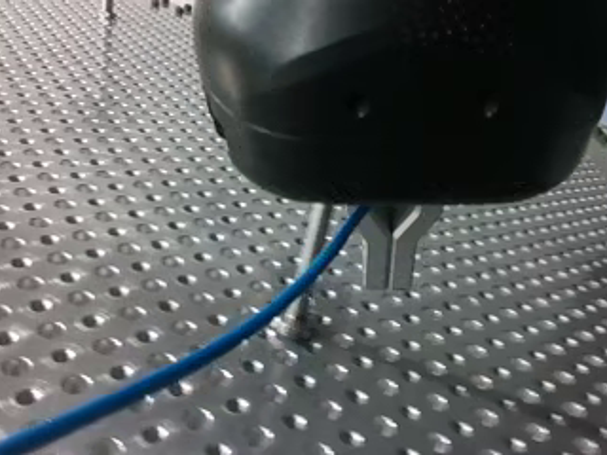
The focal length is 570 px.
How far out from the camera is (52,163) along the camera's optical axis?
0.316m

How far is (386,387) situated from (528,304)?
0.117m

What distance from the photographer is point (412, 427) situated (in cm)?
20.2

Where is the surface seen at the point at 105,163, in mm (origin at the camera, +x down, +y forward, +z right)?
(-35, 328, -108)

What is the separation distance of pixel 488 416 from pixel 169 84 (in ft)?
1.191

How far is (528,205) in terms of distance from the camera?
1.389 ft

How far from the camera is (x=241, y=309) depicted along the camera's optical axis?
243mm

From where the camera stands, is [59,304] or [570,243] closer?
[59,304]

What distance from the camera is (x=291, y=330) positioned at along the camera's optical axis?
232mm

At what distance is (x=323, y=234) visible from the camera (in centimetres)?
21.4

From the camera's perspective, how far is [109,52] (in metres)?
0.509

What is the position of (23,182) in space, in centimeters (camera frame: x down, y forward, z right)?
(-2.1, 29.1, -13.4)

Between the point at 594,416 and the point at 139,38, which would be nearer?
the point at 594,416

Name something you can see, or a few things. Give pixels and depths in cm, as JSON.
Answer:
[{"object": "thin metal post", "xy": [317, 236], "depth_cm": 21.4}]

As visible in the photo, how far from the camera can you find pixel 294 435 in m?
0.188

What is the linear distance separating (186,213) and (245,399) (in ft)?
0.422

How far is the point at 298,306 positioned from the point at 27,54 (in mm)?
345

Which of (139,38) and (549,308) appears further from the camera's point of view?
(139,38)
